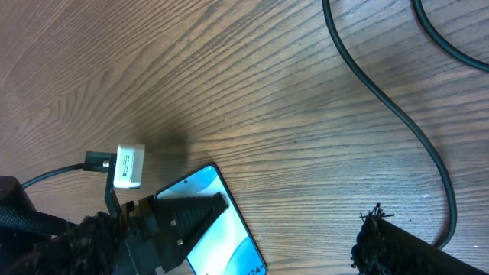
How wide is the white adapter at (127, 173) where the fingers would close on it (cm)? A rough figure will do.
Approx. 2 cm.
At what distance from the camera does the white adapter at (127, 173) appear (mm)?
Approx. 220 mm.
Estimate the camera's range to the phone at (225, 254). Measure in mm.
Approx. 288 mm.
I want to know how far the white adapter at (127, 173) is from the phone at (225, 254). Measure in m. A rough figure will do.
Approx. 0.15 m.
